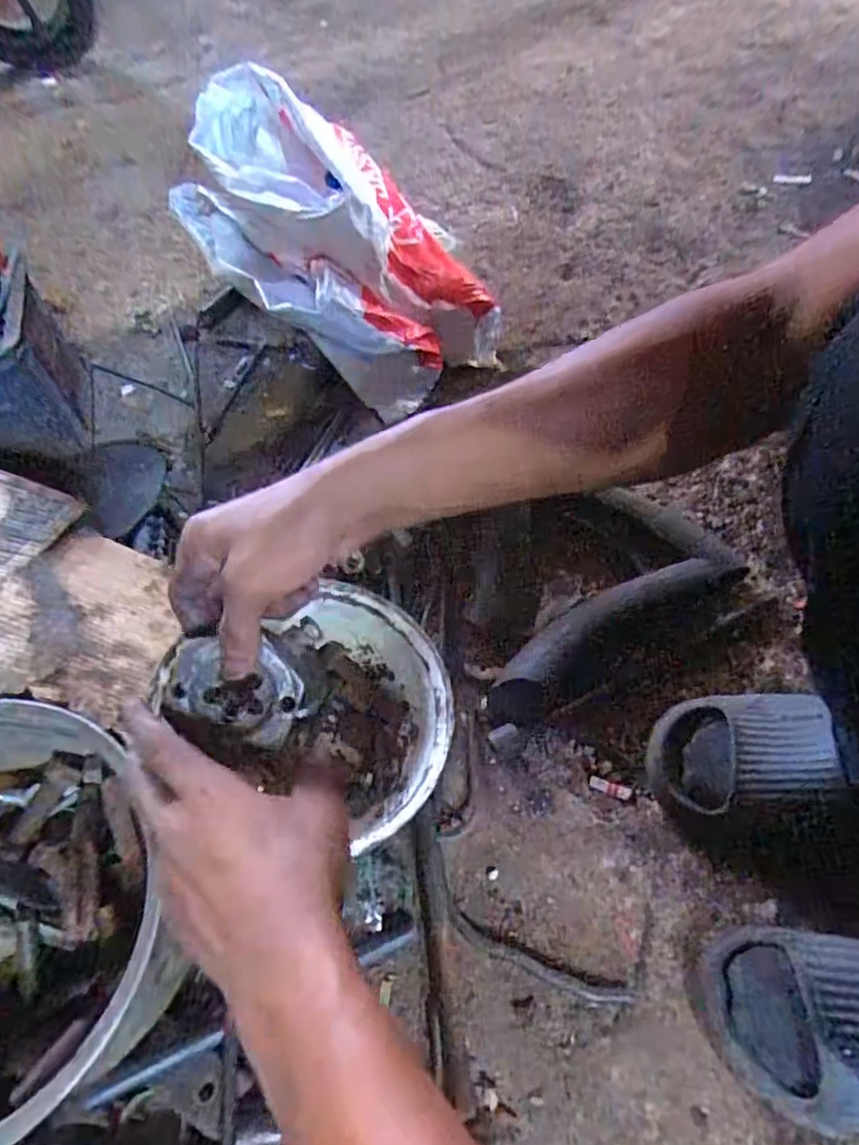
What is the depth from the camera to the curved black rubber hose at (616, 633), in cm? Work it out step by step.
Edge pixels: (493, 724), (738, 563)
Real size parallel to the image plane ~ 27.1 cm
Size in pixels = sqrt((738 - 493)**2 + (724 - 563)**2) = 293 px
Focal length ~ 620 px
Depth = focal length * real size / size in pixels = 620 * 27.1 / 293 = 57.3 cm
